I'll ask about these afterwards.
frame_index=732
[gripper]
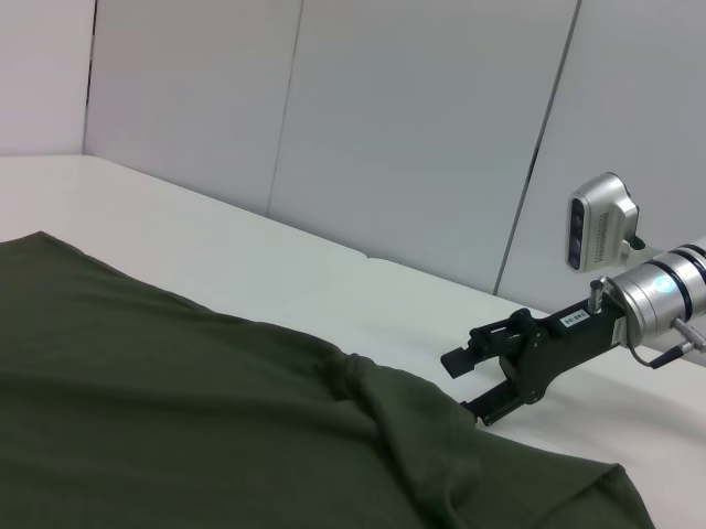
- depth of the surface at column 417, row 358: 65 centimeters
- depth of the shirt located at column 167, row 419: 46 centimeters
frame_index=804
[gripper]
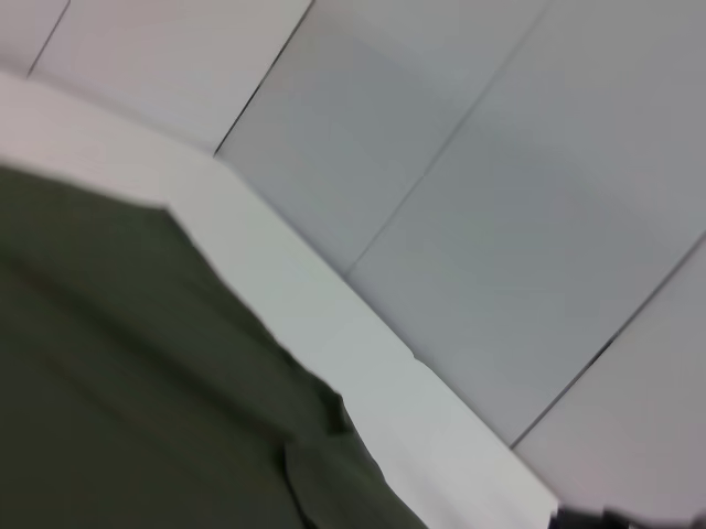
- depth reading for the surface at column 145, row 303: 58 centimeters
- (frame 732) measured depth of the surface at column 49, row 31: 104 centimeters
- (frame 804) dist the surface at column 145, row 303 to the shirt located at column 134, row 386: 12 centimeters
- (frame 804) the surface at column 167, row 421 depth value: 46 centimeters
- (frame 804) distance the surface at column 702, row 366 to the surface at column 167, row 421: 66 centimeters
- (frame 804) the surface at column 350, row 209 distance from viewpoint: 110 centimeters
